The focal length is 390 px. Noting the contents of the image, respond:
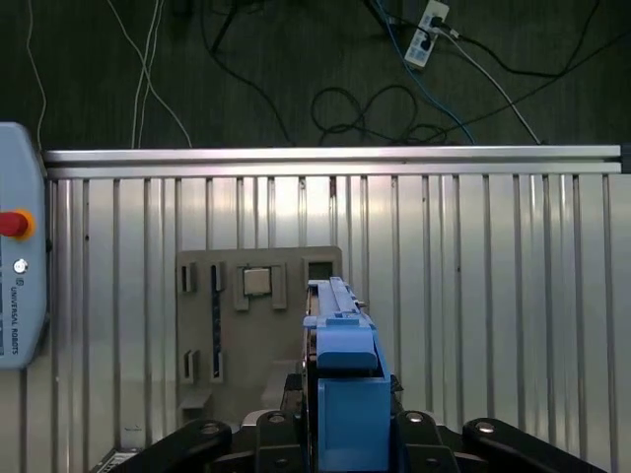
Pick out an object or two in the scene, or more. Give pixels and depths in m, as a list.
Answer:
- disk [345, 366]: 0.113 m
- power strip [425, 24]: 1.342 m
- pendant [20, 267]: 0.461 m
- fixture [257, 336]: 0.491 m

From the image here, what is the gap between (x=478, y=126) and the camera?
4.500ft

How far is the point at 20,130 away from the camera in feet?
1.523

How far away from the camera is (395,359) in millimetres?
504

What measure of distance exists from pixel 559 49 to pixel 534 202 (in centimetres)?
123.4

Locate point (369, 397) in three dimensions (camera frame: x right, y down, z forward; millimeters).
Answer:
(16, 45, 111)

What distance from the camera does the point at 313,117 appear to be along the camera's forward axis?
1360 mm

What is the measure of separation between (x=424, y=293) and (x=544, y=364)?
18.3 cm

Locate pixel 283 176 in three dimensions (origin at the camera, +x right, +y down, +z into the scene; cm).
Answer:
(-3.8, -8.3, 50.7)

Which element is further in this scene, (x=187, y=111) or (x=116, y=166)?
(x=187, y=111)

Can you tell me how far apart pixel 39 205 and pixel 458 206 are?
522 millimetres

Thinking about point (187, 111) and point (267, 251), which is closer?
point (267, 251)

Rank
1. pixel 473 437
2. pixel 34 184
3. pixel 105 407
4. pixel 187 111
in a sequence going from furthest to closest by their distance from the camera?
pixel 187 111
pixel 105 407
pixel 34 184
pixel 473 437

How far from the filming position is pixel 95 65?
1366 millimetres

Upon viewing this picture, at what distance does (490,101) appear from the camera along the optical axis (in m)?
1.375

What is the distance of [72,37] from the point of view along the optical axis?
1368mm

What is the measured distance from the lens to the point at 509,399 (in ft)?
1.647

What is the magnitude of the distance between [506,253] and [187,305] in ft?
1.361
